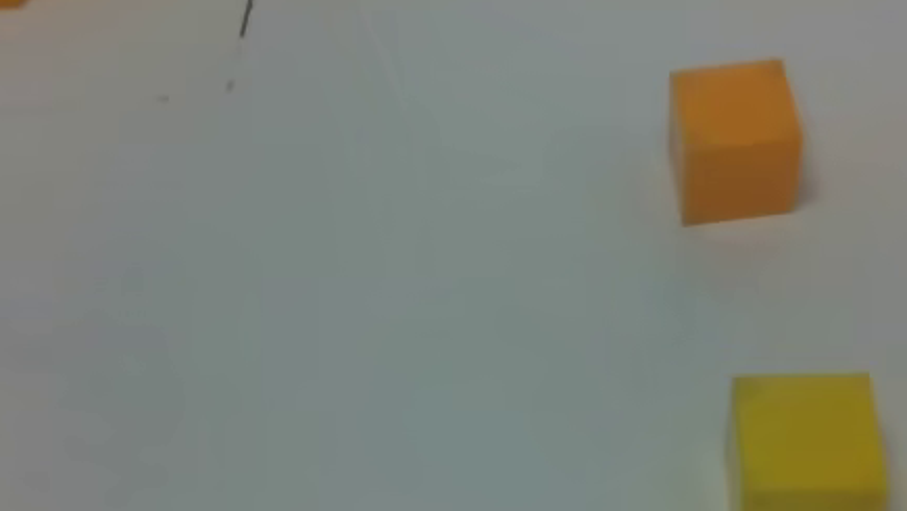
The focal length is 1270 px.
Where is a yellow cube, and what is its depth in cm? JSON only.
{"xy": [807, 464], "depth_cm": 34.2}
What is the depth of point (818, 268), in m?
0.430
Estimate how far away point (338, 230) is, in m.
0.457
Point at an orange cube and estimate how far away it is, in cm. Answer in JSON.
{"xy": [737, 140], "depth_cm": 41.9}
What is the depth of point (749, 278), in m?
0.430
